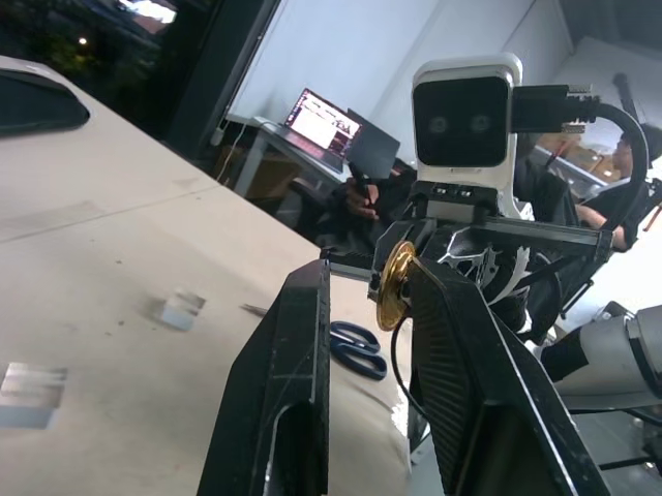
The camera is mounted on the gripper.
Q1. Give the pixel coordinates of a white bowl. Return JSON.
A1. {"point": null}

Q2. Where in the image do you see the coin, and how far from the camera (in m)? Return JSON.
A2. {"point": [396, 287], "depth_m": 0.108}

